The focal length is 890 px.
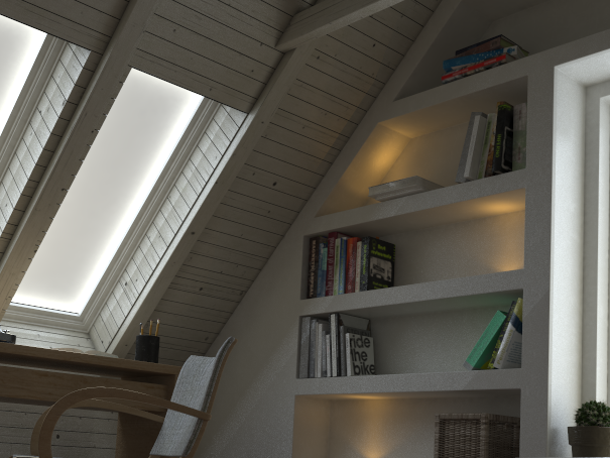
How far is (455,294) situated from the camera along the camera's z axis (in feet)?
9.94

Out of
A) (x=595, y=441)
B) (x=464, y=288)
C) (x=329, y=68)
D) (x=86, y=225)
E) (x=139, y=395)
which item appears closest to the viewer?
(x=139, y=395)

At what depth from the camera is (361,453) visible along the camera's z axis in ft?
11.3

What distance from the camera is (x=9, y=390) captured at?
9.38 ft

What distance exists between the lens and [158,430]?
10.8ft

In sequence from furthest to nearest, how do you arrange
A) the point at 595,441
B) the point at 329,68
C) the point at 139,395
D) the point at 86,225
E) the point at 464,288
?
the point at 86,225
the point at 329,68
the point at 464,288
the point at 595,441
the point at 139,395

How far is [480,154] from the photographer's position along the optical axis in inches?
123

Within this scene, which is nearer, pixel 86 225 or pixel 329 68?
pixel 329 68

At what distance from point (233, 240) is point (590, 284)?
4.66ft

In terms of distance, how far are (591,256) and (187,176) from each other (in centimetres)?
152

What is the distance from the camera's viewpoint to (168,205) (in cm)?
352

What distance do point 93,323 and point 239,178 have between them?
3.07ft

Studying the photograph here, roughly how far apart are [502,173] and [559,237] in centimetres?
32

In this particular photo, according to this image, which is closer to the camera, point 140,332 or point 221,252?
point 140,332

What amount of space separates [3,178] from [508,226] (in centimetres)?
179

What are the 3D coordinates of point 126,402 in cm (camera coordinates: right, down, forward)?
(-65, 62, 316)

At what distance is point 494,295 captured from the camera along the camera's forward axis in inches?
117

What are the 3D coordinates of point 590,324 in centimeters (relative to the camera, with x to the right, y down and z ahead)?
(92, 31, 286)

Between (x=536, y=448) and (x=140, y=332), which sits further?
(x=140, y=332)

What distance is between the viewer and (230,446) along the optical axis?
370cm

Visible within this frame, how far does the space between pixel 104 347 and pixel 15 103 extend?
1.10 meters

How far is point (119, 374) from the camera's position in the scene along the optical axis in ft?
11.1

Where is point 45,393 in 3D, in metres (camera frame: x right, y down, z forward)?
(-0.88, 0.55, 2.95)
